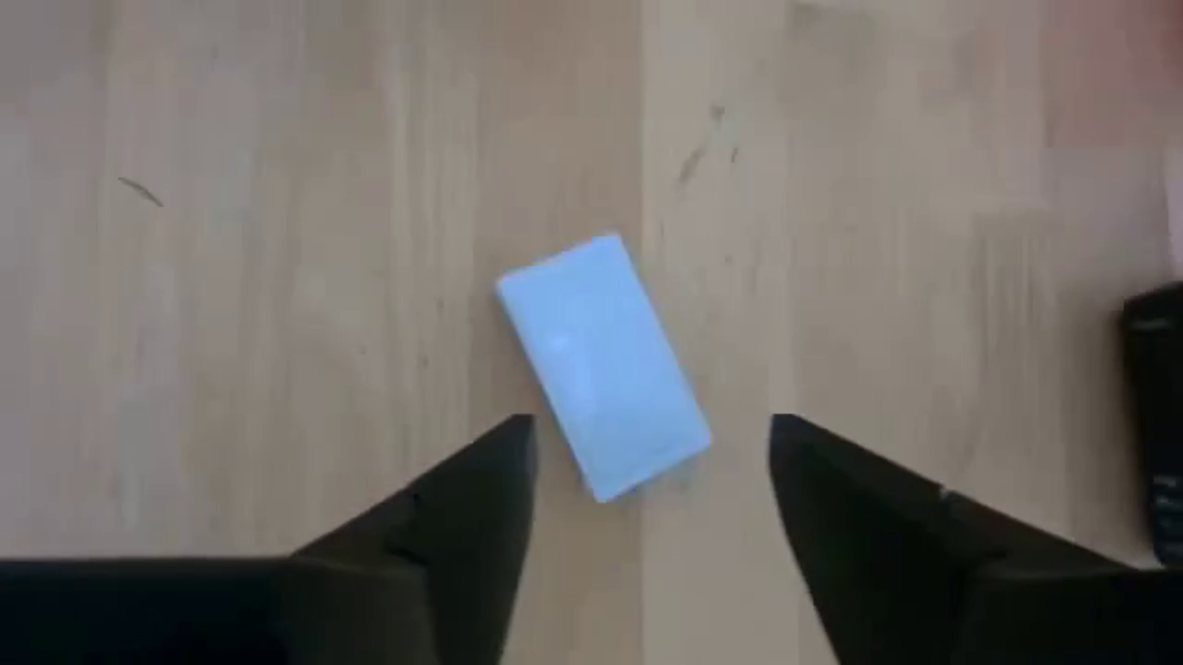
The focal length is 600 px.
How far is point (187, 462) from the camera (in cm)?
14.3
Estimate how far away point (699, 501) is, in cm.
16.5
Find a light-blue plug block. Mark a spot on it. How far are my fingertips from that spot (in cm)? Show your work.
Where the fingertips would meet: at (652, 437), depth ≈ 10.9 cm
Light-blue plug block: at (577, 302), depth ≈ 14.8 cm
Ahead = object depth − fingertip depth = 14.8 − 10.9 = 3.9 cm
Right of the fingertips ≈ -1.5 cm
Down from the fingertips ≈ -2.7 cm
Straight-line distance = √(ahead² + right² + down²) = √(3.9² + (-1.5)² + (-2.7)²) = 5.0 cm
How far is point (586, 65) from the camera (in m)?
0.170
